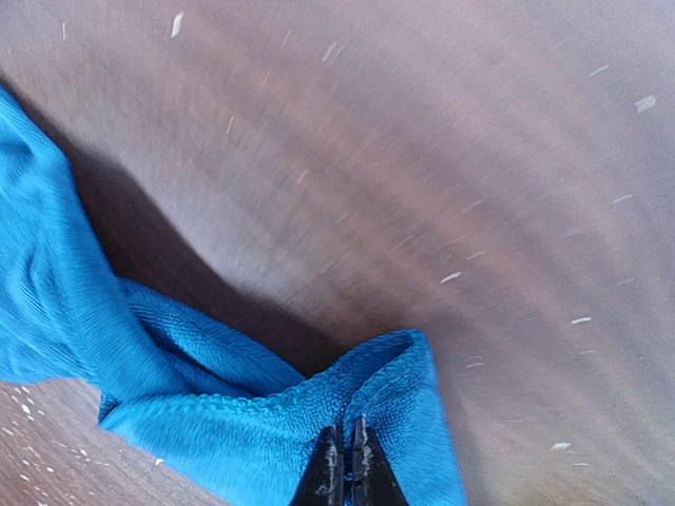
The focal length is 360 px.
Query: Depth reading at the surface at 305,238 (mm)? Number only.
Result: 129
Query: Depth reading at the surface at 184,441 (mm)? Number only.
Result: 112
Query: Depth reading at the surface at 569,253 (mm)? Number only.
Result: 126
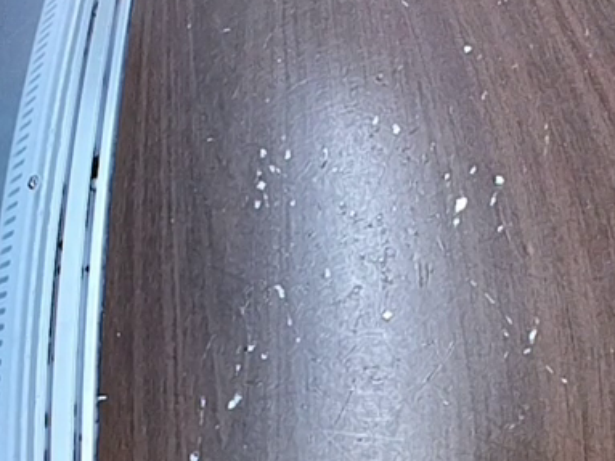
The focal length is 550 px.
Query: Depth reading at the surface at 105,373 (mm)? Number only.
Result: 251
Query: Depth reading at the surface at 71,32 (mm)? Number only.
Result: 374
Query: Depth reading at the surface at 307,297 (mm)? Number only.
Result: 201
